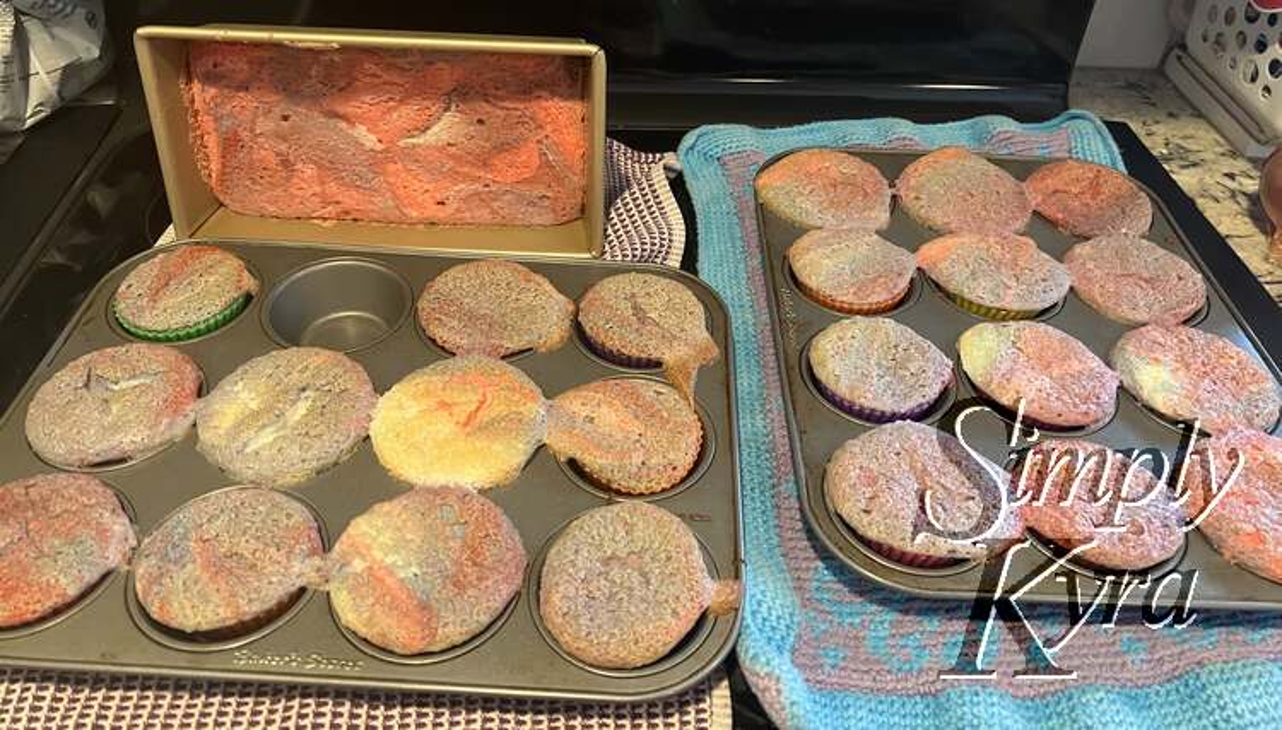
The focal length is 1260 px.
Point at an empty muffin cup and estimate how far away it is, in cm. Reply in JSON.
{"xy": [337, 305], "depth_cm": 64.9}
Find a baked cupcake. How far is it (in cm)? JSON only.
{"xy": [915, 481], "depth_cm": 54.4}
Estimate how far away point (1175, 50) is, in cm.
86.2
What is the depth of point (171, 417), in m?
0.552
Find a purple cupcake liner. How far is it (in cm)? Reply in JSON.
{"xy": [872, 412], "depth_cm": 58.1}
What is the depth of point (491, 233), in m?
0.675
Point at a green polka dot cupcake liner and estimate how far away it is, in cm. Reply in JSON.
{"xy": [185, 330], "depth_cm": 59.4}
